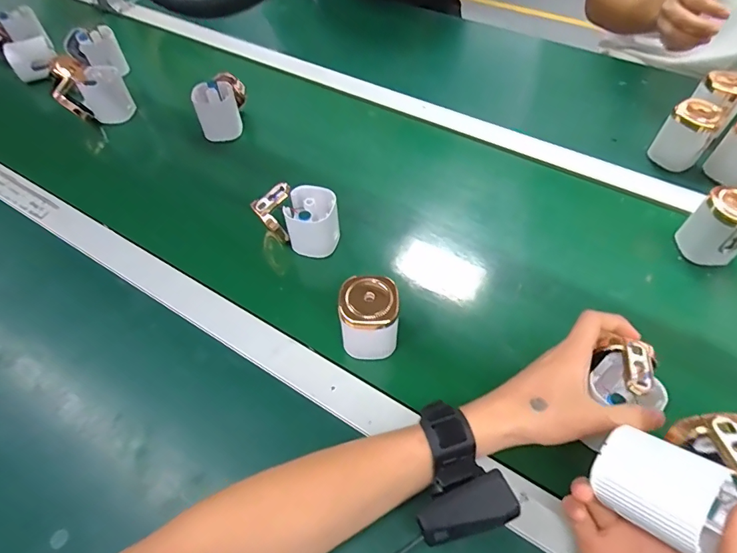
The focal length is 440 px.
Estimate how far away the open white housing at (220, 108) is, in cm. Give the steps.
Edge pixels: (208, 82), (226, 141)
Real size ≈ 9.1 cm
Size in pixels = √((226 − 208)² + (141 − 82)²) = 62 px
Depth = focal length × real size ÷ size in pixels = 440 × 9.1 ÷ 62 = 64.6 cm
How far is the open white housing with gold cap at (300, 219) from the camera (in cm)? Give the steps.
Edge pixels: (250, 205), (337, 205)
Real size ≈ 10.2 cm
Size in pixels = 337 − 250 = 87 px
Depth = focal length × real size ÷ size in pixels = 440 × 10.2 ÷ 87 = 51.6 cm
